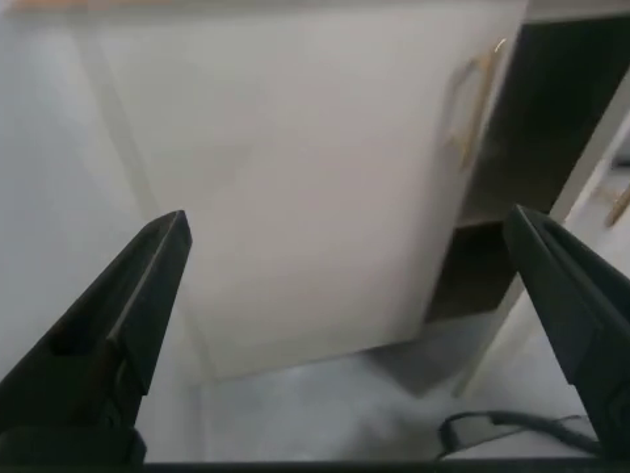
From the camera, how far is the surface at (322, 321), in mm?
709 millimeters.
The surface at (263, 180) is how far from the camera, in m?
0.46 meters.
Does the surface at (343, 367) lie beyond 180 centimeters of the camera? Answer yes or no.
No.
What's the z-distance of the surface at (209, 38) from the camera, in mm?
337 millimeters.
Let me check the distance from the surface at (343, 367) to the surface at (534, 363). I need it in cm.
41 centimeters.
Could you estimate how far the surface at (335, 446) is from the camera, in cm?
80 centimeters.
